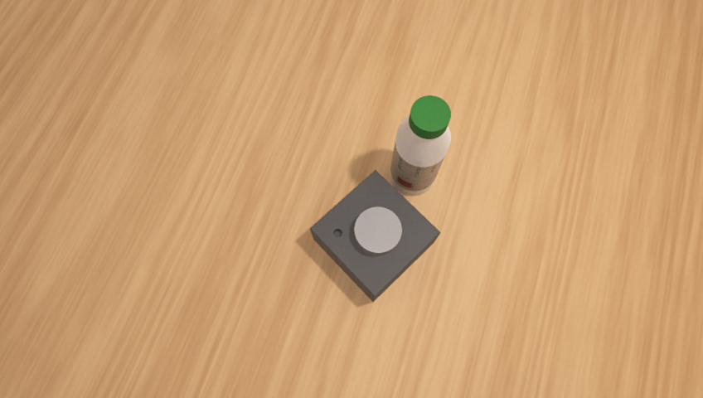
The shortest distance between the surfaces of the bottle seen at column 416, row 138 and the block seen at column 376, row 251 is 1.2 cm.
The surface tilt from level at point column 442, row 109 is 0°.
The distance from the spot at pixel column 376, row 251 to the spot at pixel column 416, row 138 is 9.8 cm.
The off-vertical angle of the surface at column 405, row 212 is 90°.
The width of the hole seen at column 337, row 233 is 0.8 cm.
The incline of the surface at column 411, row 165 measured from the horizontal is 90°.
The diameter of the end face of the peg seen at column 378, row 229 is 4.0 cm.
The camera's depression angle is 71°.
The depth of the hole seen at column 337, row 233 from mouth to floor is 0.6 cm.
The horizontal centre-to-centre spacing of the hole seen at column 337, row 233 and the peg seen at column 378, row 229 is 3.4 cm.
